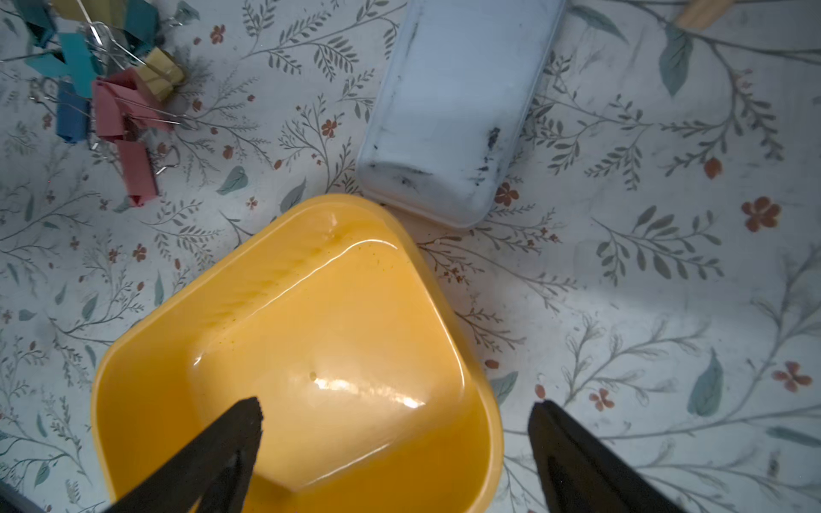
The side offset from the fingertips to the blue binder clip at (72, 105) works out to 33.4 cm left.
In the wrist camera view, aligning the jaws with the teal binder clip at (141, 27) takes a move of 23.6 cm left and 14.1 cm up.
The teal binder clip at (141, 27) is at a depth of 26.1 cm.
